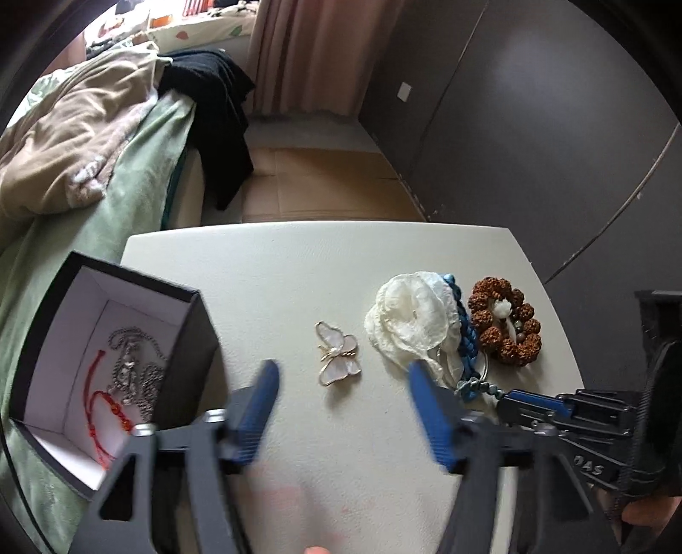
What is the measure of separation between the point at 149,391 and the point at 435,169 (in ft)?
3.399

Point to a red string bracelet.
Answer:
[107, 409]

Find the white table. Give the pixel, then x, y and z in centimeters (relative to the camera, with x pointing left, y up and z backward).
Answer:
(299,273), at (3.3, 1.7, -19.3)

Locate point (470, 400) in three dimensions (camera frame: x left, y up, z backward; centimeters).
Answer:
(-9.5, -7.7, -16.8)

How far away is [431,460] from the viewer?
0.144 metres

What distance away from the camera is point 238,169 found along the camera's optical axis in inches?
30.54

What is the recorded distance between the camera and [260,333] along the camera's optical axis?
162 mm

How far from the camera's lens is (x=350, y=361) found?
16.8cm

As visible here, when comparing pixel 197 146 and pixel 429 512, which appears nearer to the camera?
pixel 429 512

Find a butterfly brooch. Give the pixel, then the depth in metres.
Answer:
[338, 353], 0.169 metres

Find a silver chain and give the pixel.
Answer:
[132, 367]

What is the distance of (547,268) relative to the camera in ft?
1.713

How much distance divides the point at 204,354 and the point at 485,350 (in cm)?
20.3

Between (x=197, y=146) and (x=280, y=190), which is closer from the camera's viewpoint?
(x=197, y=146)

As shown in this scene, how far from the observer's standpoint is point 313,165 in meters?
1.007

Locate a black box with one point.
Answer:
(107,362)

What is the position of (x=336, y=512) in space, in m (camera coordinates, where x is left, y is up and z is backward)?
(0.004, -0.126, -0.115)

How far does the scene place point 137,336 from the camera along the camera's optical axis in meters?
0.133

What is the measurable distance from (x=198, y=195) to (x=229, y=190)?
0.764 ft

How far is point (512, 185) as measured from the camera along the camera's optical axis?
575mm

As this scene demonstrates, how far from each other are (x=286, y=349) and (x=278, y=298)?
0.122ft

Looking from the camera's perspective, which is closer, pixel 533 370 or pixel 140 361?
pixel 140 361
